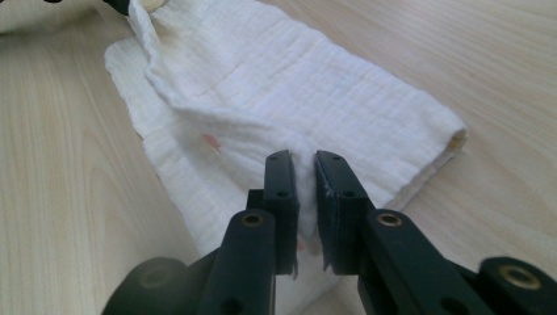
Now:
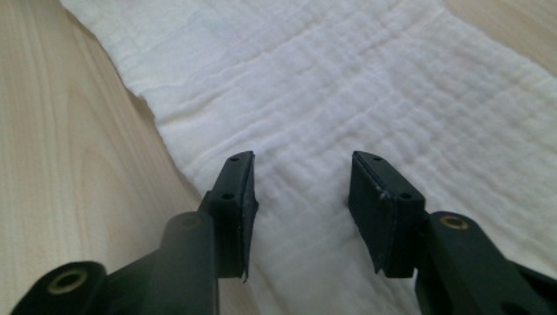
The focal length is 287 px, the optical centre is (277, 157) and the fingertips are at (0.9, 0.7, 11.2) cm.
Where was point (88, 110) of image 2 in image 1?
[96, 143]
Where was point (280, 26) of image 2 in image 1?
[220, 70]
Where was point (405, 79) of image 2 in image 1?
[298, 89]
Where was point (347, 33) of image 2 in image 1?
[261, 66]
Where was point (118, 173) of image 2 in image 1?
[113, 181]
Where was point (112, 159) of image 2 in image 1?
[110, 172]
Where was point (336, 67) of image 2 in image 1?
[254, 90]
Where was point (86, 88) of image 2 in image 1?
[94, 129]
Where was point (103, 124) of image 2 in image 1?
[105, 150]
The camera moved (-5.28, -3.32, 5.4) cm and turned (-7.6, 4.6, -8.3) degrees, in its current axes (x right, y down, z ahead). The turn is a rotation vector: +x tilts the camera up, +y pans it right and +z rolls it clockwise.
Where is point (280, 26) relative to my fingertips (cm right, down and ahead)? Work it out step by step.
In image 1: (220, 70)
Lens distortion: small
Without the rotation = (220, 70) rotated by (7.6, -4.6, 8.3) degrees = (209, 15)
Shift in x = 209 - 280 = -71 px
Pixels from centre = 209 - 277 = -68 px
Depth = (focal length · move right - pixels from centre · move ahead) / shift = (287 · (-5.28) - (-68) · 5.4) / (-71) = (-1515.36 - (-367.2)) / (-71) = -1148.16 / (-71) = 16.2 cm
Right of the camera = (x - centre x) · depth / focal length = (280 - 277) · 16.2 / 287 = 0.2 cm
Down from the camera = (y - centre y) · depth / focal length = (26 - 157) · 16.2 / 287 = -7.4 cm
From the fingertips = (right, down, depth) - fingertips = (0.2, -7.4, 16.2) - (0.9, 0.7, 11.2) = (-0.7, -8.1, 5.0) cm
If I closed now, would that point be between the fingertips? no
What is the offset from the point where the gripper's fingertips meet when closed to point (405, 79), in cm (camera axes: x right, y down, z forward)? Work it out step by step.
In image 1: (298, 89)
Lens distortion: small
Without the rotation = (298, 89) rotated by (7.6, -4.6, 8.3) degrees = (288, 50)
Shift in x = 288 - 405 = -117 px
Pixels from centre = 288 - 277 = 11 px
Depth = (focal length · move right - pixels from centre · move ahead) / shift = (287 · (-5.28) - 11 · 5.4) / (-117) = (-1515.36 - 59.4) / (-117) = -1574.76 / (-117) = 13.5 cm
Right of the camera = (x - centre x) · depth / focal length = (405 - 277) · 13.5 / 287 = 6.0 cm
Down from the camera = (y - centre y) · depth / focal length = (79 - 157) · 13.5 / 287 = -3.7 cm
From the fingertips = (right, down, depth) - fingertips = (6.0, -3.7, 13.5) - (0.9, 0.7, 11.2) = (5.1, -4.4, 2.3) cm
If I closed now, would that point be between the fingertips? no
